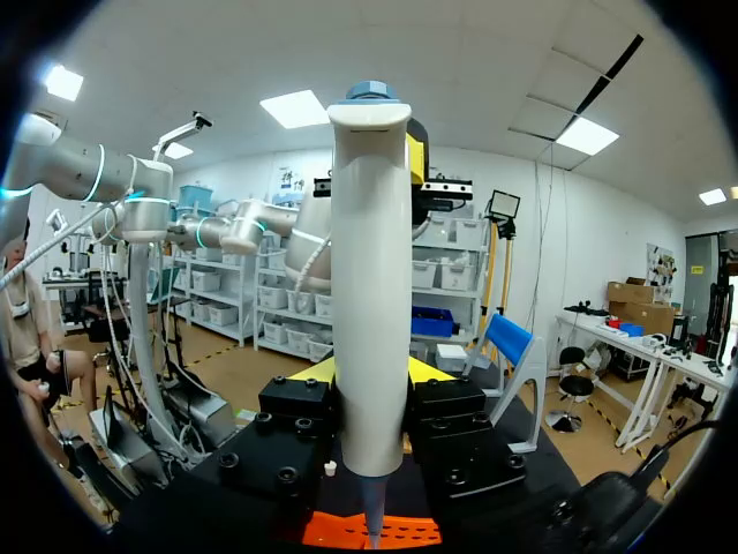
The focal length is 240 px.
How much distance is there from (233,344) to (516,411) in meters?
2.97

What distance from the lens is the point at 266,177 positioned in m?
3.08

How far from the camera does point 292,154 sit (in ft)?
9.89

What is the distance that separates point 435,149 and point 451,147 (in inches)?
8.17

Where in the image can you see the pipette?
(369,231)

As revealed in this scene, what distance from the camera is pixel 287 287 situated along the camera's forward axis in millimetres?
2938

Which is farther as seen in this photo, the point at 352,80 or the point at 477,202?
the point at 477,202

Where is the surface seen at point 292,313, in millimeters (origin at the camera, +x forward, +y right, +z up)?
(2413, -852, -458)

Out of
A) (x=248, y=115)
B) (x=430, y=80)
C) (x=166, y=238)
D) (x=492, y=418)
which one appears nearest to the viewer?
(x=492, y=418)

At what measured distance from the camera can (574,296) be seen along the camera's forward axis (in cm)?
231.0

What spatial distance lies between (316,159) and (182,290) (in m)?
2.93

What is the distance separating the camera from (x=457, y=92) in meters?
1.59

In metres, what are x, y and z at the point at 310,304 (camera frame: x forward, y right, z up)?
(2.427, -0.650, -0.356)

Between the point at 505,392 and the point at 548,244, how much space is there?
9.257ft

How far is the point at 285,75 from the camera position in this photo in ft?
4.86

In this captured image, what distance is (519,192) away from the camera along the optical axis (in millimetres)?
2461

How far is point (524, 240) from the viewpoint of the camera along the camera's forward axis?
245.2 cm

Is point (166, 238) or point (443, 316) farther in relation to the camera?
point (443, 316)
